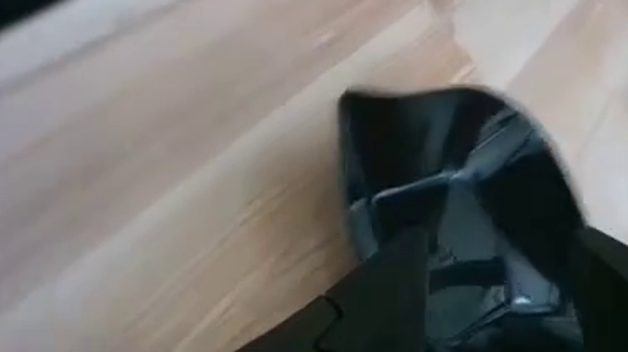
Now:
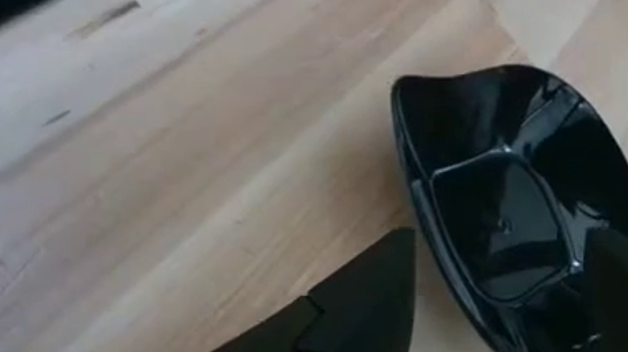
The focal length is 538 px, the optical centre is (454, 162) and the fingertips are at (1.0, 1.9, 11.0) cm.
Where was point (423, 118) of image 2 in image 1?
[370, 134]
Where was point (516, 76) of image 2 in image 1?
[471, 99]
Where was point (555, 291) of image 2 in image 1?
[496, 330]
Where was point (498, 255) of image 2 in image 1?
[439, 288]
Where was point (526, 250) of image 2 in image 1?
[468, 285]
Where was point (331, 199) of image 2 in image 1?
[260, 217]
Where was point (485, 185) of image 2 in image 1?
[430, 212]
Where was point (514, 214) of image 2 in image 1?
[459, 245]
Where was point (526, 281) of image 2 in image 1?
[467, 318]
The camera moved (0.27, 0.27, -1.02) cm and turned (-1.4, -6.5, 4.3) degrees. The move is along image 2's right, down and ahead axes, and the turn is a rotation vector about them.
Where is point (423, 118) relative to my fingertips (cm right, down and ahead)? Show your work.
Same point in image 1: (370, 134)
Lens distortion: small
Without the rotation = (370, 134) rotated by (1.4, 6.5, -4.3) degrees = (429, 125)
Disparity in y = 125 − 118 = 7 px, too small to triangulate
Depth by eye ≈ 15.0 cm
Right of the camera = (x − centre x) × depth ÷ focal length = (423 − 454) × 15.0 ÷ 538 = -0.9 cm
Down from the camera = (y − centre y) × depth ÷ focal length = (118 − 162) × 15.0 ÷ 538 = -1.2 cm
Offset = (right, down, depth) − fingertips = (-0.9, -1.2, 15.0) − (1.0, 1.9, 11.0) = (-1.9, -3.1, 4.0) cm
Between the fingers? no
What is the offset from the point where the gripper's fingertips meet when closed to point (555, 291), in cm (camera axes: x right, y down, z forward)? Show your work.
Same point in image 1: (496, 330)
Lens distortion: small
Without the rotation = (496, 330) rotated by (1.4, 6.5, -4.3) degrees = (570, 312)
Disparity in y = 312 − 291 = 21 px
Pixels from centre = 312 − 162 = 150 px
Depth = (focal length × move down − pixels from centre × move ahead) ÷ disparity = (538 × 0.27 − 150 × (-1.02)) ÷ 21 = (145.26 − (-153)) ÷ 21 = 298.26 ÷ 21 = 14.2 cm
Right of the camera = (x − centre x) × depth ÷ focal length = (555 − 454) × 14.2 ÷ 538 = 2.7 cm
Down from the camera = (y − centre y) × depth ÷ focal length = (291 − 162) × 14.2 ÷ 538 = 3.4 cm
Offset = (right, down, depth) − fingertips = (2.7, 3.4, 14.2) − (1.0, 1.9, 11.0) = (1.7, 1.5, 3.2) cm
Between the fingers? no
